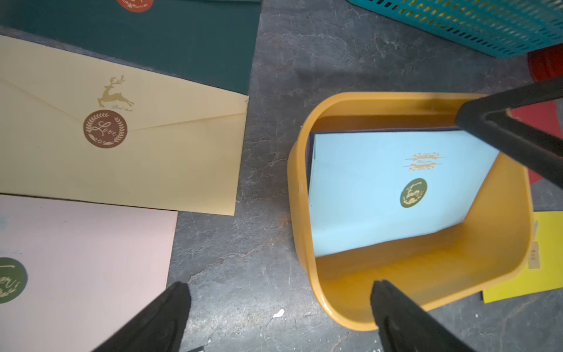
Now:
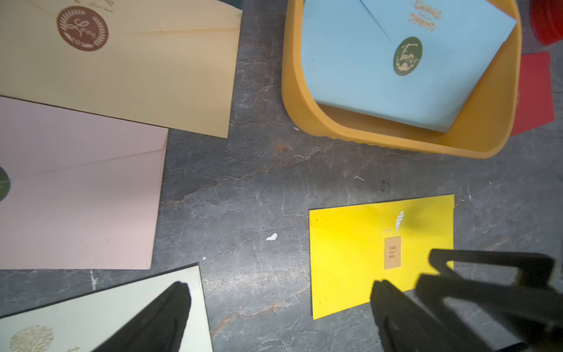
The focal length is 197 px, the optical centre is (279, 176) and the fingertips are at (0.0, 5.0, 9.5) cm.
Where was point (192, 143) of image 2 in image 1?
[200, 223]
